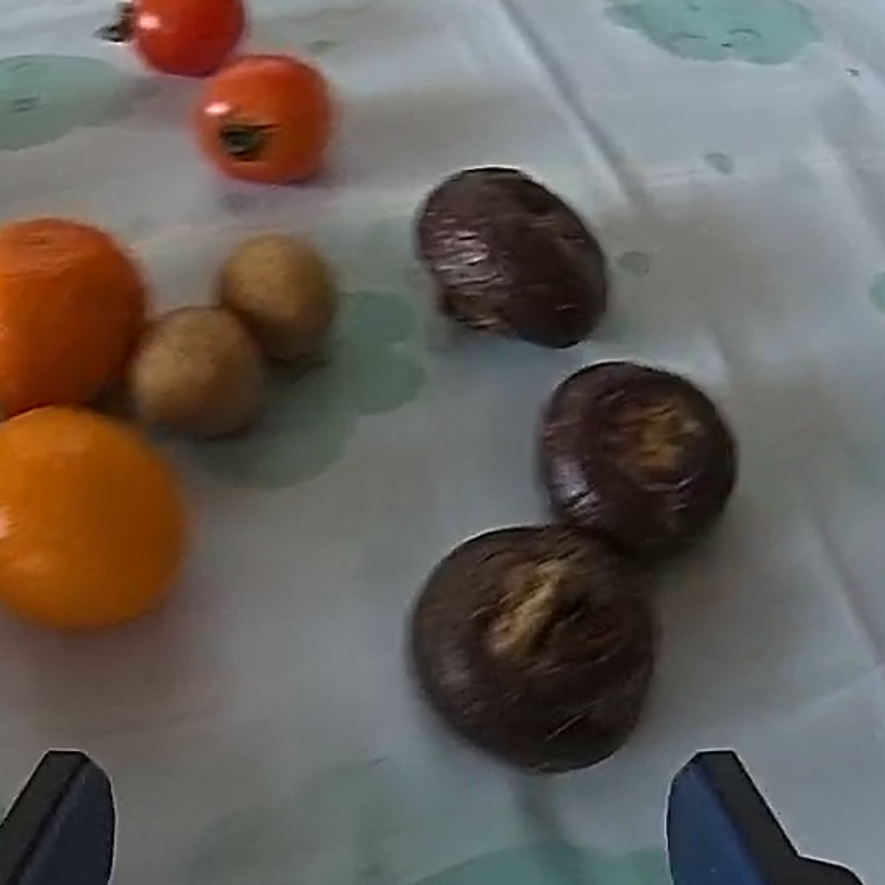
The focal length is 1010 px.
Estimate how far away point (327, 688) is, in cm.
16.8
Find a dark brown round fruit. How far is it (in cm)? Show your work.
Location: (533, 632)
Endpoints: (410, 649), (655, 649)
Apparent span = 655 - 410 = 245 px
Actual span ≈ 3.8 cm
Depth = focal length · actual span / apparent span = 1010 · 3.8 / 245 = 15.7 cm
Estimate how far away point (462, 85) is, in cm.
25.1
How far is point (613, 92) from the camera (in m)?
0.253
